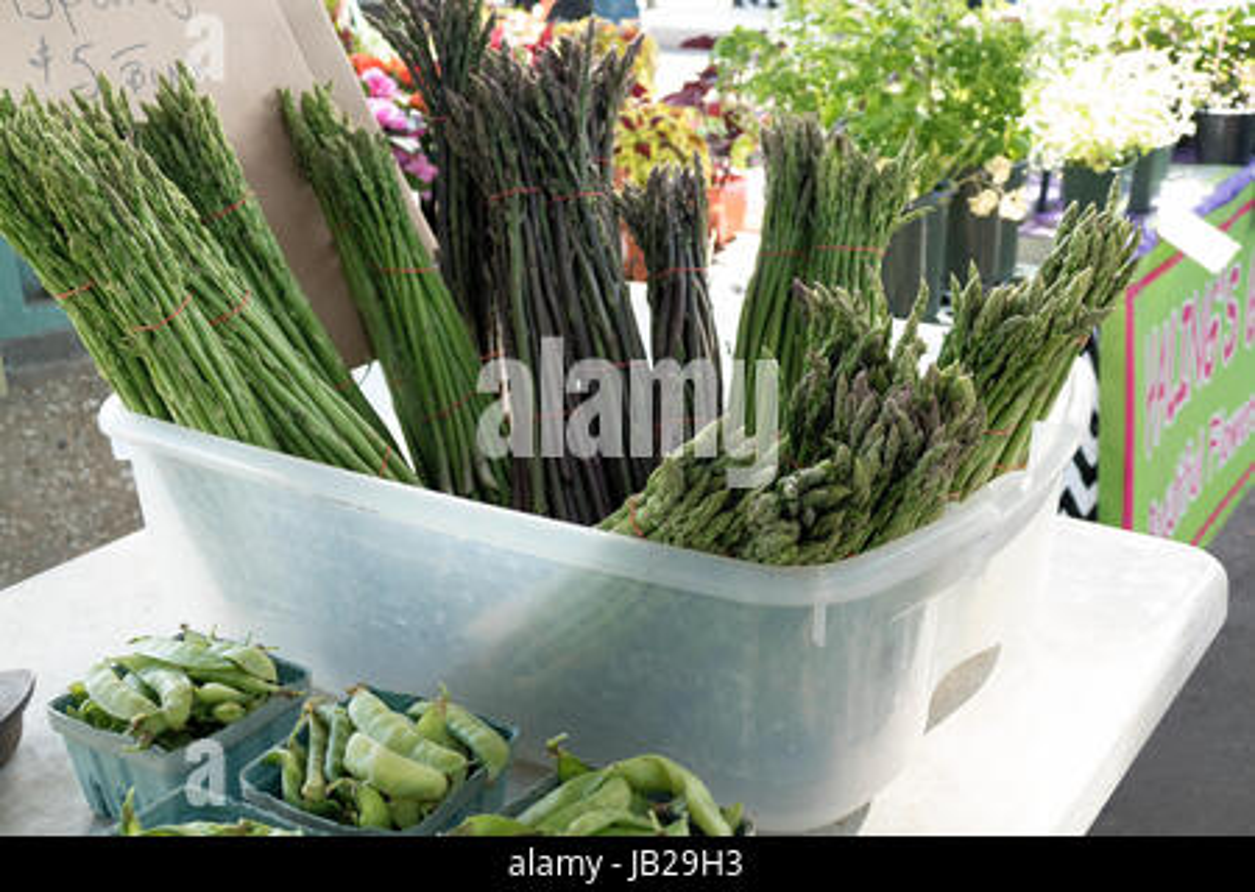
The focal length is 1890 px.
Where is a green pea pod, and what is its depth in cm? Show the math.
Location: (673, 787)
Endpoints: (620, 762), (732, 829)
Size in pixels = √((732 - 620)² + (829 - 762)²) = 131 px
Real size ≈ 6.1 cm
Depth = focal length · real size / size in pixels = 1890 · 6.1 / 131 = 88.0 cm
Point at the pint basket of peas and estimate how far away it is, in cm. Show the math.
Location: (614, 804)
Endpoints: (450, 834), (740, 806)
Size in pixels = √((740 - 450)² + (834 - 806)²) = 291 px
Real size ≈ 13.5 cm
Depth = focal length · real size / size in pixels = 1890 · 13.5 / 291 = 87.7 cm
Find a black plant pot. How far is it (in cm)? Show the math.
Location: (918, 257)
Endpoints: (902, 316), (941, 190)
Size in pixels = √((941 - 902)² + (316 - 190)²) = 132 px
Real size ≈ 13.1 cm
Depth = focal length · real size / size in pixels = 1890 · 13.1 / 132 = 187.6 cm
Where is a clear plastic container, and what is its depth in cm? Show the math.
Location: (578, 617)
Endpoints: (143, 508), (930, 692)
Size in pixels = √((930 - 143)² + (692 - 508)²) = 808 px
Real size ≈ 41.2 cm
Depth = focal length · real size / size in pixels = 1890 · 41.2 / 808 = 96.4 cm
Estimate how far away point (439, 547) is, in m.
0.98
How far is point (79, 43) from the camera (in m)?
1.12
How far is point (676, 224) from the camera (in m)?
1.19
